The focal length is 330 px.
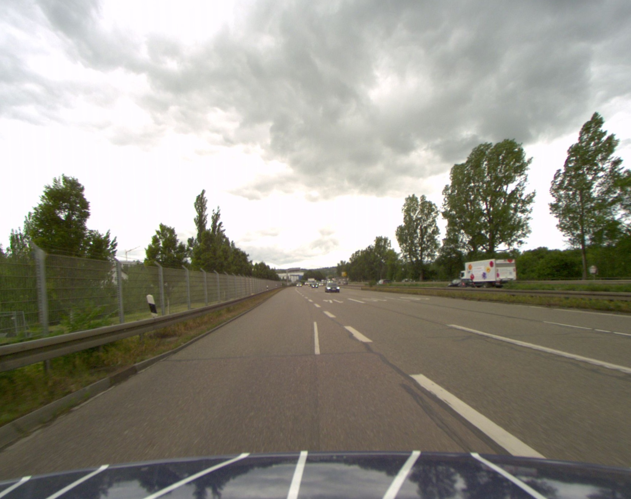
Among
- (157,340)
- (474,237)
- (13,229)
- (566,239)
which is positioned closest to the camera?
(157,340)

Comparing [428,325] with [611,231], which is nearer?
[428,325]

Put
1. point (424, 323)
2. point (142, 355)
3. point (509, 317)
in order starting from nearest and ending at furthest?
point (142, 355) → point (424, 323) → point (509, 317)

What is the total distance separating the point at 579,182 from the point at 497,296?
28929mm

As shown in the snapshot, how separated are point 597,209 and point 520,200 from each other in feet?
56.0

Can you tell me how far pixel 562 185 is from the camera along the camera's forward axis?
4250 cm

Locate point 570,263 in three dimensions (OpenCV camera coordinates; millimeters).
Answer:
(34803, 2267, 46861)

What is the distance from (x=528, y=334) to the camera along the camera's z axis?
9008mm

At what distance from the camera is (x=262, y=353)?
297 inches

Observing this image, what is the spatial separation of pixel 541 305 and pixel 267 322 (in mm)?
12962

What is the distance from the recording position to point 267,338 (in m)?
9.55

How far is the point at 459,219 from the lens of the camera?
210 ft

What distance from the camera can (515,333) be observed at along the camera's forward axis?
919 centimetres

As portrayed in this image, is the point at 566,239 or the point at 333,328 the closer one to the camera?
the point at 333,328

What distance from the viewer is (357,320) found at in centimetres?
1263

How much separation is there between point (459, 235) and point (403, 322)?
54754 mm

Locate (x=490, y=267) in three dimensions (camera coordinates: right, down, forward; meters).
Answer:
(21.75, 2.50, 42.43)

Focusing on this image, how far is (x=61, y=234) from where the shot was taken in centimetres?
1044

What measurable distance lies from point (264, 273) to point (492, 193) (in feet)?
149

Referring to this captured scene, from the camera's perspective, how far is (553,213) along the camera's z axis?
43658 millimetres

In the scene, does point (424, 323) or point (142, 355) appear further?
point (424, 323)

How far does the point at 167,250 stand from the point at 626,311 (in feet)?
66.4

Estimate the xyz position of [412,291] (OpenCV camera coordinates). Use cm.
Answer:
(943, 433, 3299)
